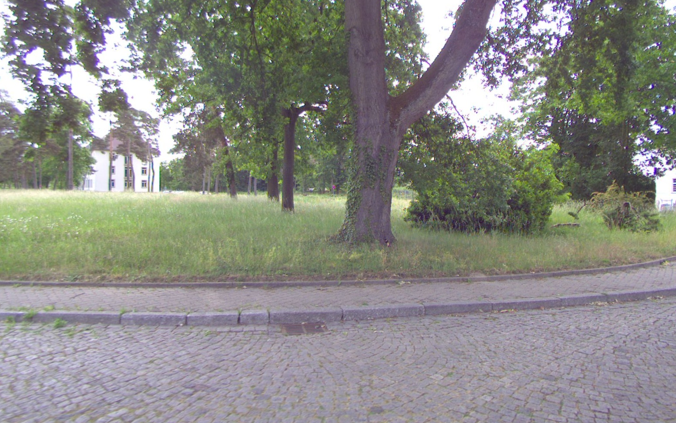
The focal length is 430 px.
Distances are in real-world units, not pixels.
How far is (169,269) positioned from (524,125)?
38.6 m

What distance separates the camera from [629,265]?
9.51 metres

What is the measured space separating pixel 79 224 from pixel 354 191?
8713 mm

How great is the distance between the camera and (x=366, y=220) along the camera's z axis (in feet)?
33.2

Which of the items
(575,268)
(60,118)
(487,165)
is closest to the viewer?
(60,118)

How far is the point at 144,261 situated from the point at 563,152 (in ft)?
116

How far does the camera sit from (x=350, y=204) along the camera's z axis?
10273 mm

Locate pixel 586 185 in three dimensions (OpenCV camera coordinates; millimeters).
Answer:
(17377, -1725, 30388)

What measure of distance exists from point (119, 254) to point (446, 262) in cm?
635

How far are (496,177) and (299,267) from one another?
258 inches

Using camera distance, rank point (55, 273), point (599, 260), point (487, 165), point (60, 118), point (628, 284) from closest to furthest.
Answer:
1. point (60, 118)
2. point (55, 273)
3. point (628, 284)
4. point (599, 260)
5. point (487, 165)

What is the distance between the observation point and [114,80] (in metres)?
7.57

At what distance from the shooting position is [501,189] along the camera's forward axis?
1233 cm

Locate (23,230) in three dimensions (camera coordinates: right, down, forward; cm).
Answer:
(-766, 44, 1015)

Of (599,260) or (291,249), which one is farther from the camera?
(599,260)

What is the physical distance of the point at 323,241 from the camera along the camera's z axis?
10284 mm

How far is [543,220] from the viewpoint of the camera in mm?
16699

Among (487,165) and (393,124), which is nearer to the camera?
(393,124)

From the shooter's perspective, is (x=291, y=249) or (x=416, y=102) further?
(x=416, y=102)

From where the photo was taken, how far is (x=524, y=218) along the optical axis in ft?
50.0

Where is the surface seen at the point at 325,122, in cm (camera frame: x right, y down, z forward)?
(-31, -214, 1060)

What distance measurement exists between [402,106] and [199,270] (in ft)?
18.4

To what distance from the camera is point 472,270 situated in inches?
315
